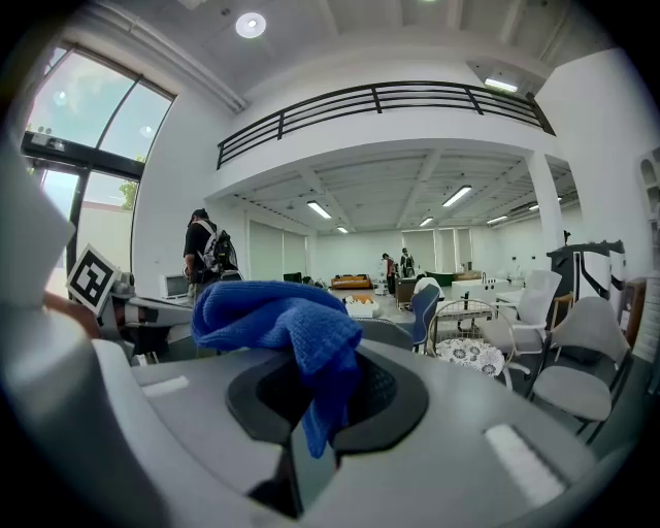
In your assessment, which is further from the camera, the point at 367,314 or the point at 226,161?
the point at 226,161

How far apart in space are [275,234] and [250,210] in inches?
52.37

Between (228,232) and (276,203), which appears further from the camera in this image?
(276,203)

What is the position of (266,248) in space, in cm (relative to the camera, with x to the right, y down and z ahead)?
(-195.0, -40.9, 438.7)

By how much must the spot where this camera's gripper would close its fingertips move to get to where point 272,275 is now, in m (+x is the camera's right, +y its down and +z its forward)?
(-1.867, 0.386, 4.579)

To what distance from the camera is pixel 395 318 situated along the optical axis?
10.558 feet

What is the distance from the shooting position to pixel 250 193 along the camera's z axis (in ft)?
9.836

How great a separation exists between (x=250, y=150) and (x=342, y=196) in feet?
7.295

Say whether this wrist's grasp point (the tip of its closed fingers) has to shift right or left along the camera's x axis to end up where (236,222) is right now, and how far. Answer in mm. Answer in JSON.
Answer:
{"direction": "left", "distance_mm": 2209}

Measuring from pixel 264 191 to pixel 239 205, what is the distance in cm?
76.9

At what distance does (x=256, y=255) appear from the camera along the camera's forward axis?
399.3 cm

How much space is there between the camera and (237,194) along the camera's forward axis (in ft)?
9.716

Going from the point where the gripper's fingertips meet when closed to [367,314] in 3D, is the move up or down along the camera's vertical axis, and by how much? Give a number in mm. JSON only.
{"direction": "down", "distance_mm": 517}

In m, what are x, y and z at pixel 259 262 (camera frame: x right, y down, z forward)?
(-2.049, 0.017, 4.122)

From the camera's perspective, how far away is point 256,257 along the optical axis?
3994 mm

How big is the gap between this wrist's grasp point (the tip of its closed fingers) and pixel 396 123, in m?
2.223

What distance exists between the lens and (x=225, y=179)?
214.0cm

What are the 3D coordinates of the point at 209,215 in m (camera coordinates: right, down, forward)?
(-2.422, -0.925, 2.545)

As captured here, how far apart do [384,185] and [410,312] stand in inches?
116.86

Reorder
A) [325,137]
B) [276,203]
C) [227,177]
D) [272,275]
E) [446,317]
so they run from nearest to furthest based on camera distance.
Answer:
[446,317], [325,137], [227,177], [276,203], [272,275]

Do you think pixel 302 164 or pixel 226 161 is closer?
pixel 302 164

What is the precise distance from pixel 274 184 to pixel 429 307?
3.116 meters

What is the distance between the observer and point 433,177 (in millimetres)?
2548

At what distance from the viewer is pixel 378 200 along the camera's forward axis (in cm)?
387.4

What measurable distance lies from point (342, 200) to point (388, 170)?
62.55 inches

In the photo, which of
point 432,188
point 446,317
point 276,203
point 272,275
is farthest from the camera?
point 272,275

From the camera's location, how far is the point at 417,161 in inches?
82.25
